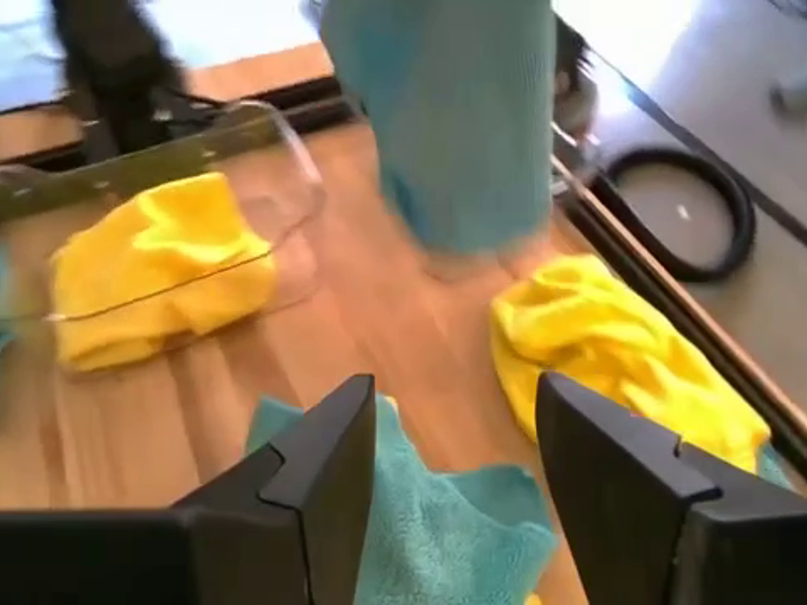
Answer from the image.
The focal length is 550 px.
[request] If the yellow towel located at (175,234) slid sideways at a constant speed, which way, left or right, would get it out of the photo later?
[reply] right
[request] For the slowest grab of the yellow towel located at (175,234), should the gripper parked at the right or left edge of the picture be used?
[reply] right
